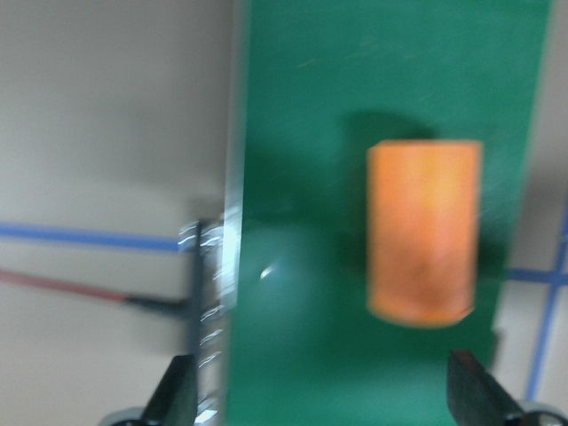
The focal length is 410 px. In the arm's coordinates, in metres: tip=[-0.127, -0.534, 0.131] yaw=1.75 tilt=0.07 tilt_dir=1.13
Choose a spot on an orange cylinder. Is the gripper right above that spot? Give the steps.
Orange cylinder: pixel (422, 195)
Spot straight below the gripper: (302, 299)
Gap right in the image ~ 0.059 m
Gap up in the image ~ 0.058 m
Image right, in the arm's axes = (cos(yaw), sin(yaw)) = (cos(1.75), sin(1.75)) = (-0.178, 0.984)
Image up, in the arm's axes = (-sin(yaw), cos(yaw)) = (-0.984, -0.178)
Move = gap right * image right + gap up * image up = 0.059 * (-0.178, 0.984) + 0.058 * (-0.984, -0.178) = (-0.068, 0.048) m
Target = tip + move = (-0.127, -0.534) + (-0.068, 0.048) = (-0.195, -0.486) m
Distance to move = sqrt((-0.068)**2 + 0.048**2) = 0.083 m
Lined up (within 0.02 m)? 0.083 >= 0.02, so no
